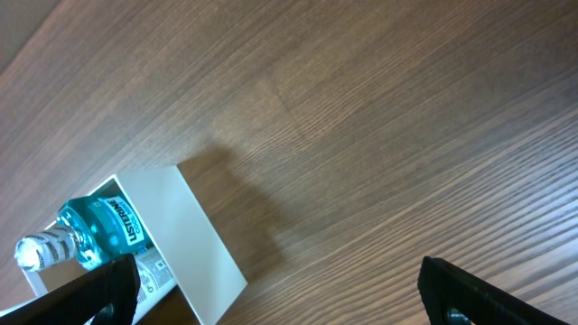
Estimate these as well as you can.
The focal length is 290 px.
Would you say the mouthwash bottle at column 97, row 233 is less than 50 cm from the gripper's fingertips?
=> Yep
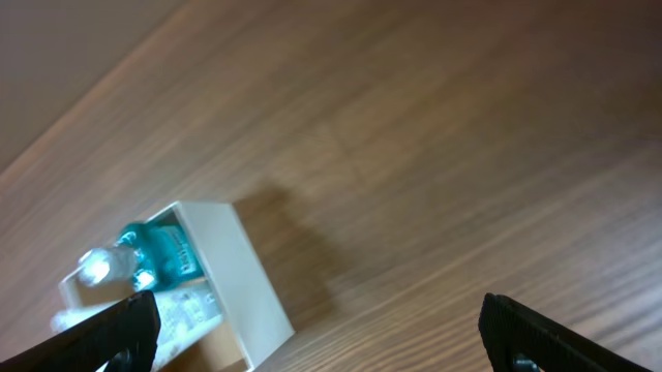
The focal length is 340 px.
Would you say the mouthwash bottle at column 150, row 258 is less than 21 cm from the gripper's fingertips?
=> Nope
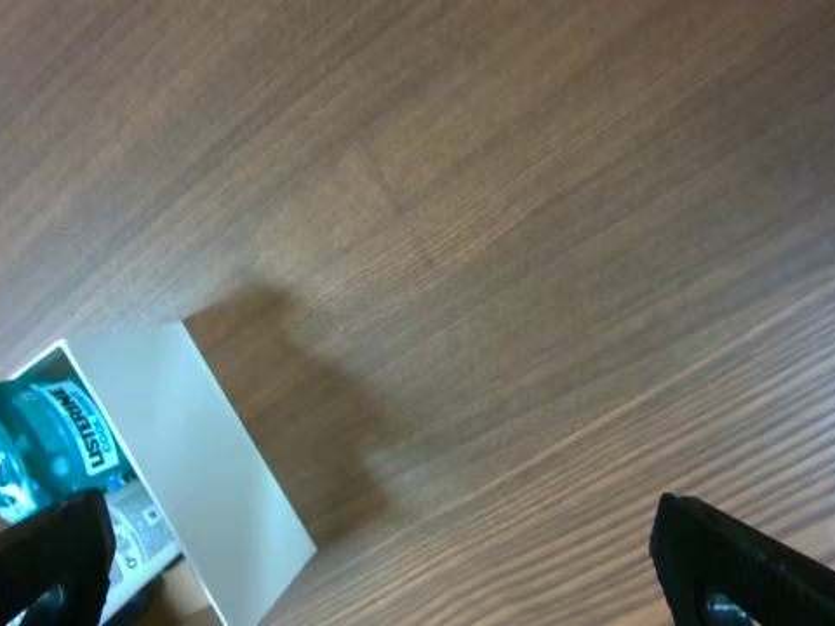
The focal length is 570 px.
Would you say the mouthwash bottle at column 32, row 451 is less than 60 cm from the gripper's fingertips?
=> Yep
